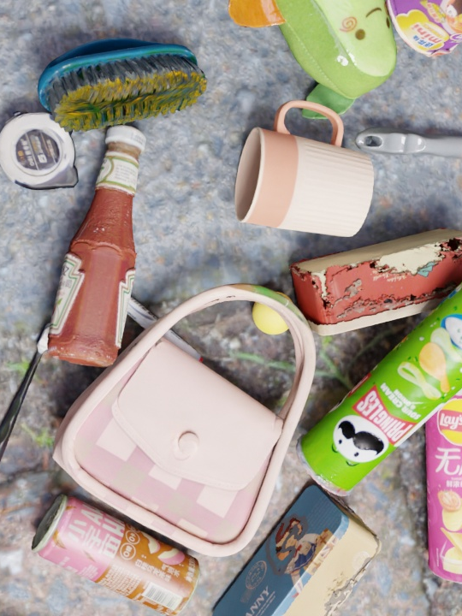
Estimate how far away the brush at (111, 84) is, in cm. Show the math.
Opposite edges: (38, 98), (199, 66)
True size parallel to the image plane ≈ 13.8 cm
Size in the image = √((199 - 38)² + (98 - 66)²) = 164 px
Focal length ≈ 790 px
Depth = focal length × true size / size in the image = 790 × 13.8 / 164 = 66.5 cm
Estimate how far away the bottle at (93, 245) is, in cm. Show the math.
Opposite edges: (136, 128), (76, 363)
True size parallel to the image plane ≈ 20.7 cm
Size in the image = √((136 - 76)² + (363 - 128)²) = 243 px
Depth = focal length × true size / size in the image = 790 × 20.7 / 243 = 67.3 cm
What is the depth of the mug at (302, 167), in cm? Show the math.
Opposite edges: (236, 173), (374, 173)
True size parallel to the image plane ≈ 12.4 cm
Size in the image = 374 - 236 = 138 px
Depth = focal length × true size / size in the image = 790 × 12.4 / 138 = 71.0 cm
